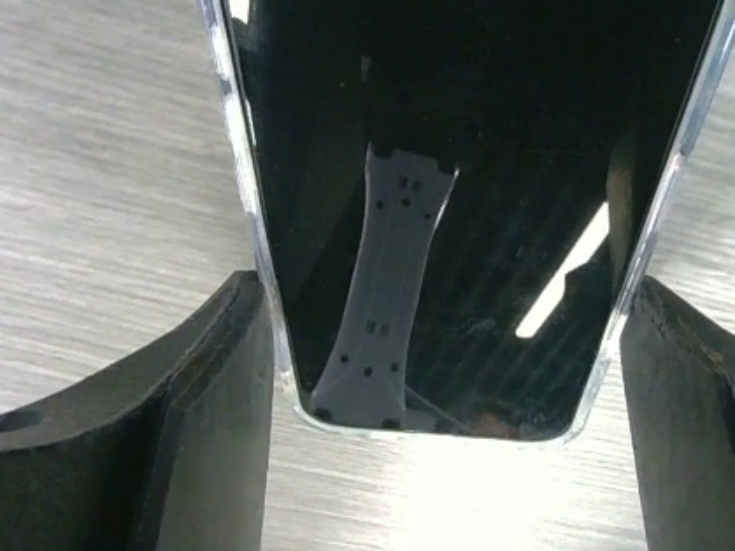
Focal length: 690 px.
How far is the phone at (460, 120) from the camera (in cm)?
10.5
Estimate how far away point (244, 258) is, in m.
0.15
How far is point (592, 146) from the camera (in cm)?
10.7
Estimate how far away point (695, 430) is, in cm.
9.4
